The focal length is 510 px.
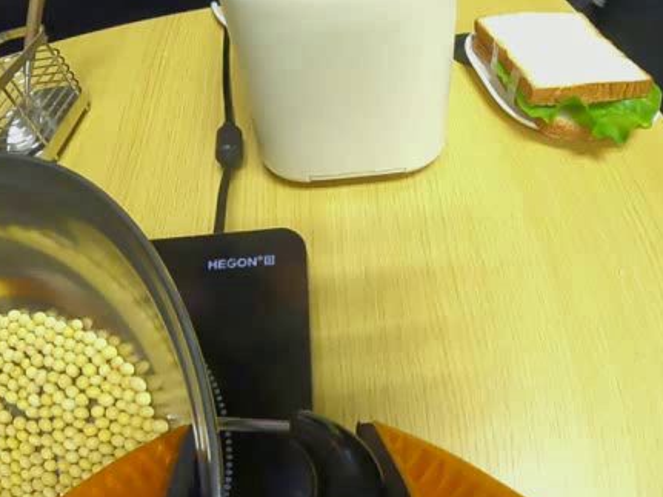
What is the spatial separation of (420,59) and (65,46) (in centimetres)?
47.5

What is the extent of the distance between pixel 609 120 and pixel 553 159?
53 mm

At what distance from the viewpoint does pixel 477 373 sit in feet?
0.812

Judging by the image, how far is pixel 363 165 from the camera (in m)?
0.310

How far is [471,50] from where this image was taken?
1.190ft

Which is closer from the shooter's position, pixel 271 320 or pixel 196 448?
pixel 196 448

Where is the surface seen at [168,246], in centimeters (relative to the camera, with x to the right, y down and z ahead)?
(-9.0, 0.0, 26.3)

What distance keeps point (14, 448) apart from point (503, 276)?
0.901ft

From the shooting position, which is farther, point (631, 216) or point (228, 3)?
point (631, 216)

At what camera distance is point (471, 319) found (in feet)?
0.870

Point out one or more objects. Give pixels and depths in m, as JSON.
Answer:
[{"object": "black induction cooktop", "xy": [253, 297], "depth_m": 0.240}]

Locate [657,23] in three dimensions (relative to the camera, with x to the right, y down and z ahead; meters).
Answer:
(0.544, -0.391, 0.592)

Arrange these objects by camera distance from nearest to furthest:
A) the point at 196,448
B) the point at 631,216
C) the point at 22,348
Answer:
1. the point at 196,448
2. the point at 22,348
3. the point at 631,216

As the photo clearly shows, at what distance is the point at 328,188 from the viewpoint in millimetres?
330

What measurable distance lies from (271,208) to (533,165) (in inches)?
7.23

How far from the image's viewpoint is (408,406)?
0.792 ft

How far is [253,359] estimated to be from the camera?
223 mm

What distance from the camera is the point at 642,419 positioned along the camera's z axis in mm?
217
